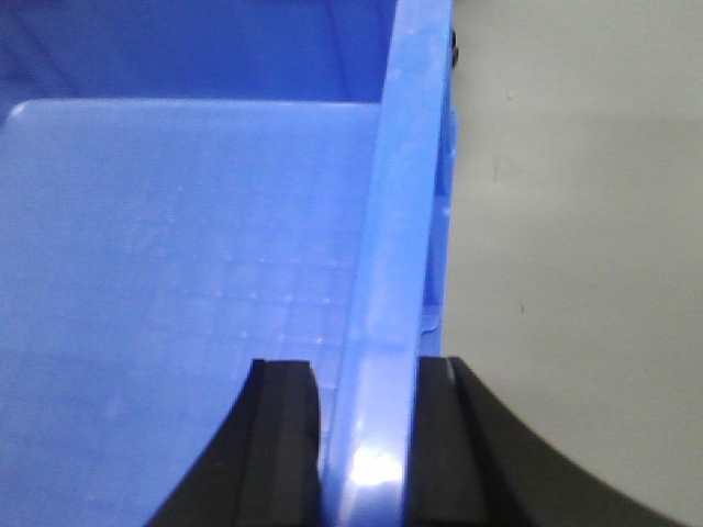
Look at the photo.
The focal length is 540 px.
The estimated depth of the surface at (x=366, y=376) from the camera is 12.0 cm.
Relative to the camera, the surface at (x=271, y=118) sits at a depth of 34.8 cm.
In this image, the depth of the surface at (x=196, y=80) is roughly 35.6 cm.
The image puts the surface at (x=29, y=311) at a depth of 32.3 cm.
A straight line from the surface at (x=366, y=376) to the surface at (x=132, y=33) would be 29.1 cm long.
distance from the surface at (x=4, y=79) to the surface at (x=271, y=118) is roughly 16.8 cm
From the viewpoint of this photo, the surface at (x=132, y=33) is 32.7 cm away.
The surface at (x=80, y=286) and the surface at (x=29, y=311) sit about 3.9 cm from each other.
